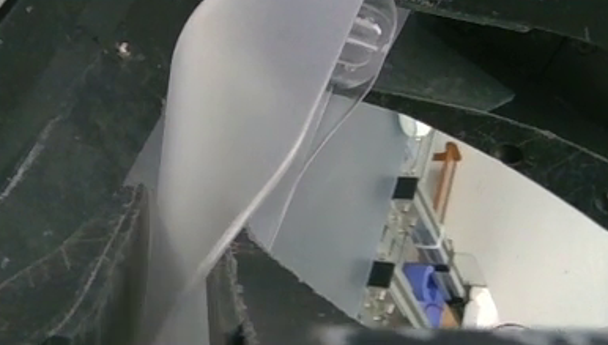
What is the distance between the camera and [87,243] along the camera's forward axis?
4.04 inches

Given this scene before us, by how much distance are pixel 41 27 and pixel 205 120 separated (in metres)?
0.289

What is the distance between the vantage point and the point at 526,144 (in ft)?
0.725

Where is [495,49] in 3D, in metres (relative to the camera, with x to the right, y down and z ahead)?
(0.059, -0.039, 0.221)

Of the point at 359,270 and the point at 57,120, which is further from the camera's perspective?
the point at 359,270

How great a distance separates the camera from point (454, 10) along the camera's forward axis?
18.5 cm

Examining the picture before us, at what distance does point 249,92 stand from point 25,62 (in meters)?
0.281

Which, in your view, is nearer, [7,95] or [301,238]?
[7,95]

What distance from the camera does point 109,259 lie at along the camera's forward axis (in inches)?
3.78

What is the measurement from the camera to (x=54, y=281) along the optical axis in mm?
88

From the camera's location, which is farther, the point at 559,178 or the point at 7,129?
the point at 7,129

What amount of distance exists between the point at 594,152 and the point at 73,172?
0.288 metres

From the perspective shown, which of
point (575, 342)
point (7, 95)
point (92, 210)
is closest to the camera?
point (575, 342)

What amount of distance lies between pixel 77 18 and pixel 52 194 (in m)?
0.109

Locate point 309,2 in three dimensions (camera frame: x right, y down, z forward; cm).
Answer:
(0.1, -3.4, 13.5)

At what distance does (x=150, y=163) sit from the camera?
0.459m

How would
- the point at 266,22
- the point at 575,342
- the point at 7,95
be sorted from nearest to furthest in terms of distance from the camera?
the point at 575,342 → the point at 266,22 → the point at 7,95

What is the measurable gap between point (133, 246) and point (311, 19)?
0.057 metres

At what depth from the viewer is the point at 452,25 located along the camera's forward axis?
0.222 metres

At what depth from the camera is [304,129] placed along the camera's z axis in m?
0.132

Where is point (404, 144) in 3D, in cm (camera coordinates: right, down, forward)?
(12.1, -3.7, 88.2)

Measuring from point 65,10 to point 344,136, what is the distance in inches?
15.33

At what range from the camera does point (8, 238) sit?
356 mm
